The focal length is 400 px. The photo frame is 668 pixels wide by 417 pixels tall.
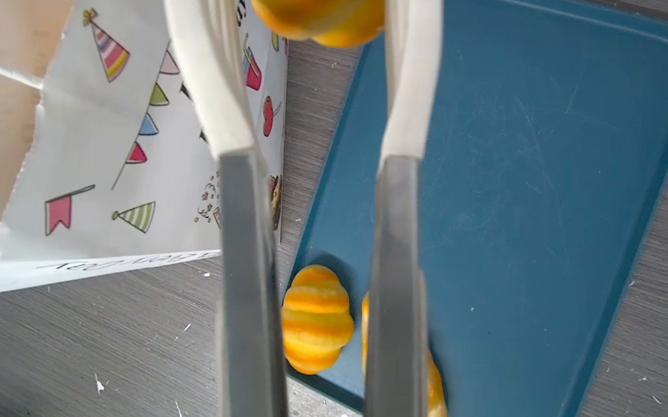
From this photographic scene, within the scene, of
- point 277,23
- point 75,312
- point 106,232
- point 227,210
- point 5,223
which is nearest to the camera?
point 227,210

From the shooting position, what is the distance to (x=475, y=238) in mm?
353

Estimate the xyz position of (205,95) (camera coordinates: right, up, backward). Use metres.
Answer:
(-0.023, 0.019, -0.071)

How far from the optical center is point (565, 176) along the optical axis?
33.9cm

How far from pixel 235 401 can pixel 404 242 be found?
37mm

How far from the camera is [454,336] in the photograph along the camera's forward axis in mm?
355

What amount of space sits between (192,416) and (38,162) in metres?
0.35

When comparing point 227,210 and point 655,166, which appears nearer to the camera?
point 227,210

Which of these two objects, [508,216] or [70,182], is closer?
[70,182]

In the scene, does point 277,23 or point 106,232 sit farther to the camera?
point 106,232

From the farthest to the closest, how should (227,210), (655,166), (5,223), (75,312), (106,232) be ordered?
1. (75,312)
2. (655,166)
3. (106,232)
4. (5,223)
5. (227,210)

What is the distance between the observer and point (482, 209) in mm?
352

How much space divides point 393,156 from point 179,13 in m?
0.05

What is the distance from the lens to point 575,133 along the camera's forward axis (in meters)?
0.34

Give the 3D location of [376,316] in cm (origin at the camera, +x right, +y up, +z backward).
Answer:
(0.7, -1.8, -7.0)

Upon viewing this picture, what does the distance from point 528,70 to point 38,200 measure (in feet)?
1.18

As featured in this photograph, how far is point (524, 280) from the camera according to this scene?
34.4 centimetres

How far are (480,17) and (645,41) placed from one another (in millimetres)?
132

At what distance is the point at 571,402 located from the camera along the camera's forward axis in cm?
33.4

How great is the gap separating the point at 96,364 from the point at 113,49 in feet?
1.33

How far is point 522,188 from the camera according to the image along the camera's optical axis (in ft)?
1.13

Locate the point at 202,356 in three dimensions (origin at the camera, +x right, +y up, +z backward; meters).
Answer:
(-0.138, -0.145, -0.415)

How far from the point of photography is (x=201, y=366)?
0.41 metres
